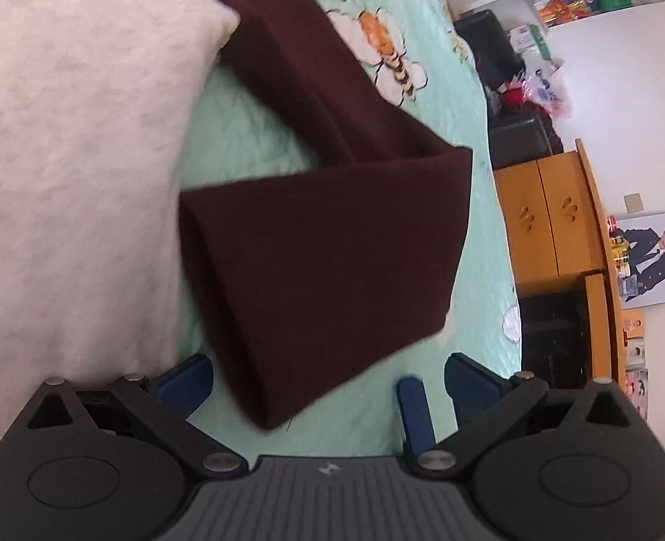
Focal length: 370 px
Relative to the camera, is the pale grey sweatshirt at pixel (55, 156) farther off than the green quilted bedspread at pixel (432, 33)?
Nope.
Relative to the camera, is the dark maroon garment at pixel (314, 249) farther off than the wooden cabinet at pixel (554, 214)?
Nope.
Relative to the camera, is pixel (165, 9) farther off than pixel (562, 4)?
Nope.
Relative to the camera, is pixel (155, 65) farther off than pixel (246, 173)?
Nope.
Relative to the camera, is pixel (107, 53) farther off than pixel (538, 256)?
Nope.
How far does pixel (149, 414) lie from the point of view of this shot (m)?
0.069 m.
